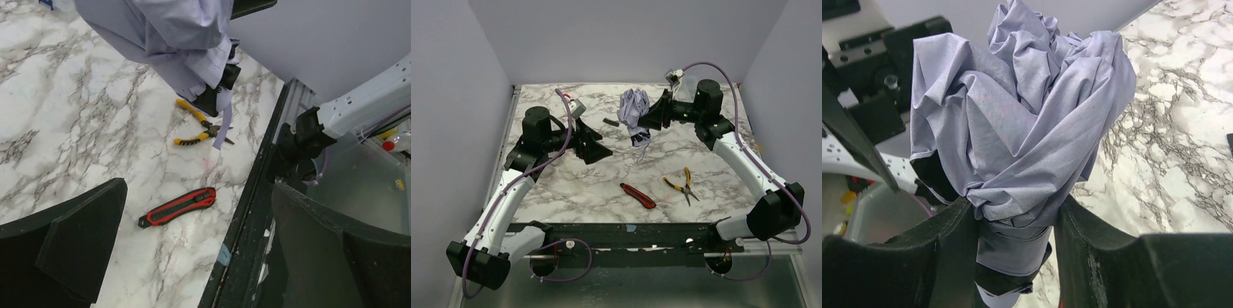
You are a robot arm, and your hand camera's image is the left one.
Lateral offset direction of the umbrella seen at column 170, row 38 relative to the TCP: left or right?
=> left
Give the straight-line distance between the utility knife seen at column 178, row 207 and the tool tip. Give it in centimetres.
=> 31.0 centimetres
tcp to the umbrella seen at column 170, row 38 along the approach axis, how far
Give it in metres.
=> 0.053 metres
